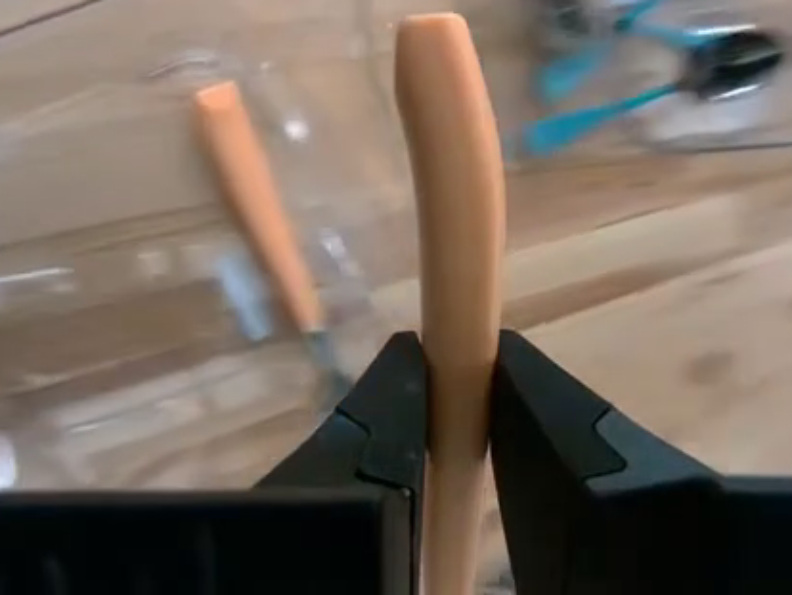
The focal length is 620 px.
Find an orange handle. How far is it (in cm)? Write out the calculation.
Position in the image: (232, 148)
Edge pixels: (207, 89), (311, 332)
Span in the image = √((311 − 207)² + (332 − 89)²) = 264 px
Actual span ≈ 11.6 cm
Depth = focal length × actual span / span in the image = 620 × 11.6 / 264 = 27.2 cm
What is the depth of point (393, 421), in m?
0.07
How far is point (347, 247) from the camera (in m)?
0.30
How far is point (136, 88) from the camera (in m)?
0.25
